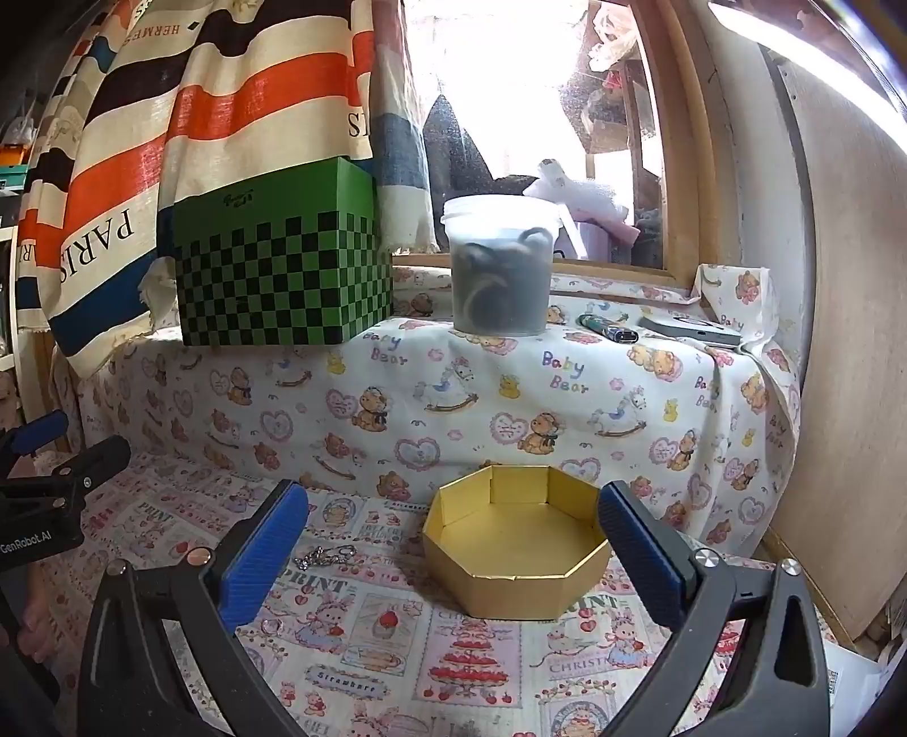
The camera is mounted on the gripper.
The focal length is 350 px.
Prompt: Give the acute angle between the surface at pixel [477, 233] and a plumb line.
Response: 6 degrees

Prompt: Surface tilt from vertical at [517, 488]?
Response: 1 degree

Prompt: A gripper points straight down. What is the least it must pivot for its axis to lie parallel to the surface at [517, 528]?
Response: 86 degrees

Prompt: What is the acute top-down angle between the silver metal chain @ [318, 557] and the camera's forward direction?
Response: 69 degrees

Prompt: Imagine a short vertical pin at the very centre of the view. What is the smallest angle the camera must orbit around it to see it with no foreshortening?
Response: 15 degrees

